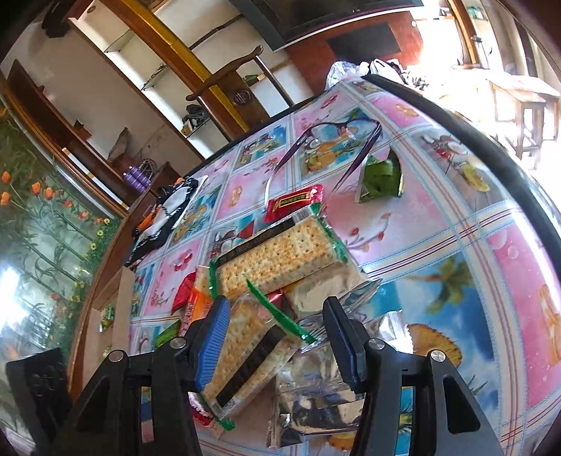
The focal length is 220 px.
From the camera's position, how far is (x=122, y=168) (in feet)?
4.45

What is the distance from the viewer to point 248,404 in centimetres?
13.3

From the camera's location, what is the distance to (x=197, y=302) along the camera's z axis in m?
0.18

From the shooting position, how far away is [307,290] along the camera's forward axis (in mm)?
150

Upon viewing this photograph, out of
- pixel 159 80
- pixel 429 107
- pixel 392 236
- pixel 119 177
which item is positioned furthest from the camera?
pixel 119 177

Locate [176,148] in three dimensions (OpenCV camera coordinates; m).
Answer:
(-0.845, -0.669, 1.575)

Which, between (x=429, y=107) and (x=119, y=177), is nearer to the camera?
(x=429, y=107)

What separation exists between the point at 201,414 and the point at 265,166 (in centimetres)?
36.4

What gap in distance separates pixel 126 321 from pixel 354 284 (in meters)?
0.39

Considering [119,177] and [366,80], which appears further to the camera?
[119,177]

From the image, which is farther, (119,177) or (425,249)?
(119,177)

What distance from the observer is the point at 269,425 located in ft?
0.37

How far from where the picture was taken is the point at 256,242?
0.560ft

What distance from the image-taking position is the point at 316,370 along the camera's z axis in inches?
4.21

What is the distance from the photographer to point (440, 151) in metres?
0.17

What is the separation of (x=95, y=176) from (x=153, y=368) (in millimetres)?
1902

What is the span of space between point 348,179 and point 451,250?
0.14 m

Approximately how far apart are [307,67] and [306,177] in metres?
1.37

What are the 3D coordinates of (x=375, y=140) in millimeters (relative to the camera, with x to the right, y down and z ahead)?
(117, -110, 239)

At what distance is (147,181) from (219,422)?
1713 millimetres

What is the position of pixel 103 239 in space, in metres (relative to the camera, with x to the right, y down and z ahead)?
(-1.154, 0.049, 1.086)

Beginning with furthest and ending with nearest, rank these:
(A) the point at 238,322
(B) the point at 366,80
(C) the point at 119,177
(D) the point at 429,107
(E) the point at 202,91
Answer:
(C) the point at 119,177 > (E) the point at 202,91 > (B) the point at 366,80 > (D) the point at 429,107 > (A) the point at 238,322

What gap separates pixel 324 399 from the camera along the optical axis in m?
0.09
